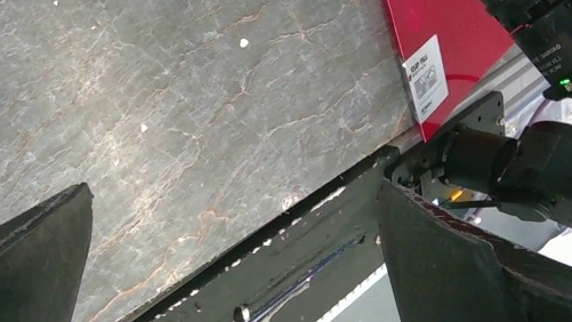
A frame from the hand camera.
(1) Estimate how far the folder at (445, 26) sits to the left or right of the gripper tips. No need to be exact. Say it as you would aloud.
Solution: Right: eight inches
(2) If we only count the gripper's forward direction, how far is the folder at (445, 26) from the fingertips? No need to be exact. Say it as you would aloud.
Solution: Twelve inches
